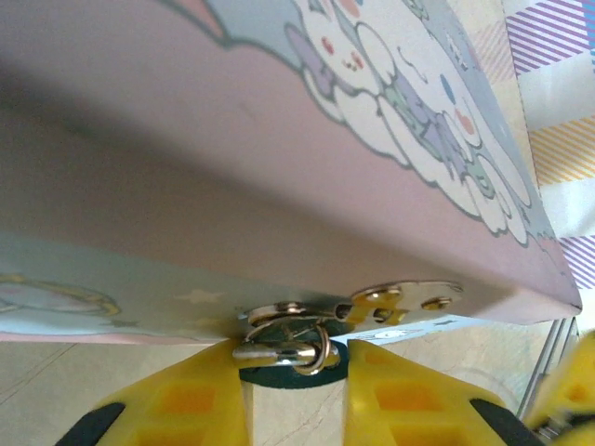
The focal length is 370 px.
- point x=484, y=19 compared to point x=441, y=392, nearer: point x=441, y=392
- distance from camera to the padlock near x=284, y=352: 7 centimeters
- viewer distance to point x=548, y=91: 54 centimeters
- range point x=531, y=59 to point x=548, y=91: 6 centimeters
- point x=586, y=267–the padlock near x=284, y=352 distance: 67 centimeters
- lens-to-point x=531, y=59 distance: 54 centimeters
